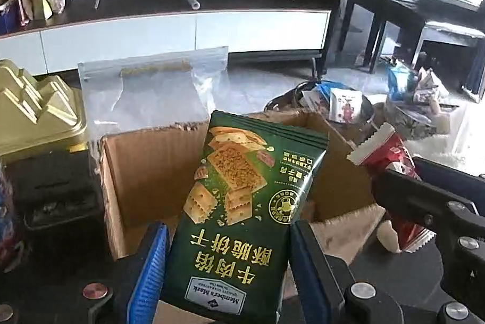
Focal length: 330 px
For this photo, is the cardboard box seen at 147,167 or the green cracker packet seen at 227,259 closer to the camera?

The green cracker packet

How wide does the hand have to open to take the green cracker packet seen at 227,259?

0.041 m

